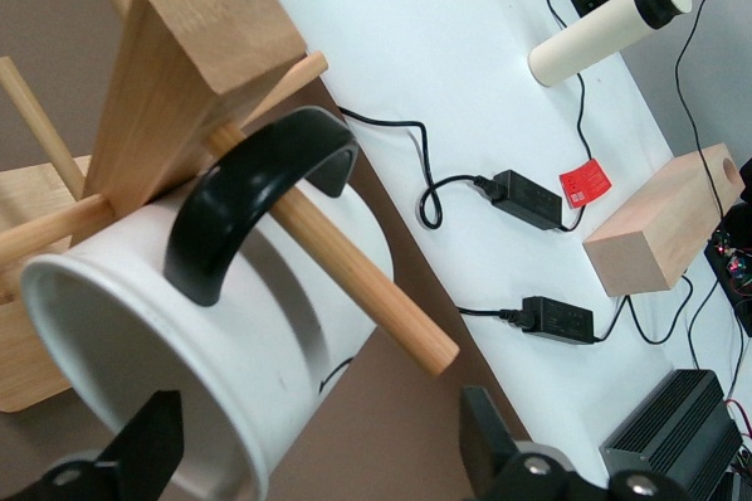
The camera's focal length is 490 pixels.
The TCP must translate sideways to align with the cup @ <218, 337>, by 0.022 m left.
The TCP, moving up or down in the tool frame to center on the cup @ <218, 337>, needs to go 0.037 m up.
